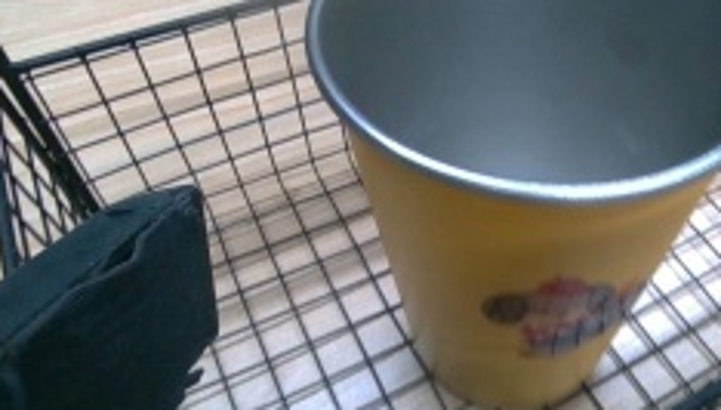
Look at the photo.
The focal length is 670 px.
### Estimate the camera's range to the spot at pixel (x=605, y=137).
16.7 centimeters

### Estimate the camera's range to the spot at pixel (x=90, y=359).
6.8 centimeters

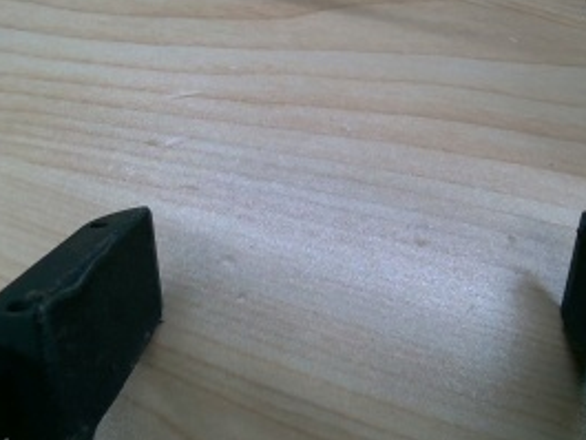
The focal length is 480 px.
### Estimate the camera's range to the spot at pixel (x=96, y=116).
12.5 centimeters

### Estimate the camera's range to the spot at pixel (x=151, y=140).
12.1 centimeters

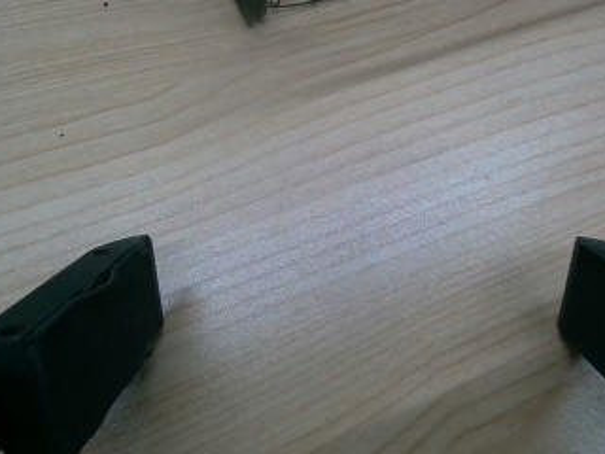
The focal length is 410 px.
### Estimate the camera's range to the spot at pixel (x=447, y=403).
8.8 centimeters

### Estimate the camera's range to the spot at pixel (x=288, y=350).
9.5 centimeters

